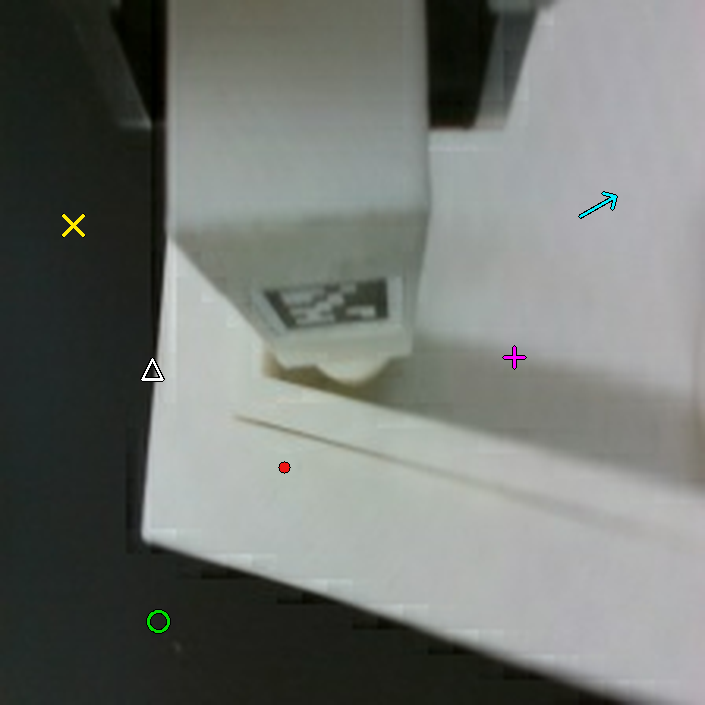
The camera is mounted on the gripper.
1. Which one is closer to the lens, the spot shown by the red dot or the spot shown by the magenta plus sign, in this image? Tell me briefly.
The spot shown by the red dot is closer.
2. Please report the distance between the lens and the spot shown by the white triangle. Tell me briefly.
Depth: 15.4cm.
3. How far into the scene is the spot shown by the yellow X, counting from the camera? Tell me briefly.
It's 15.8cm away.
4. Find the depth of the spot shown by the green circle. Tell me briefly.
The spot shown by the green circle sits about 15.0cm away.
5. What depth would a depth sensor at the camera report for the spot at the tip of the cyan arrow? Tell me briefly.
The camera is 14.4cm from the spot at the tip of the cyan arrow.
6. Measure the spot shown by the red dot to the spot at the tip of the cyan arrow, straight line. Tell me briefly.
They're about 10.4cm apart.
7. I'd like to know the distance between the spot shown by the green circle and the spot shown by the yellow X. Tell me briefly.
Close to 7.5cm.
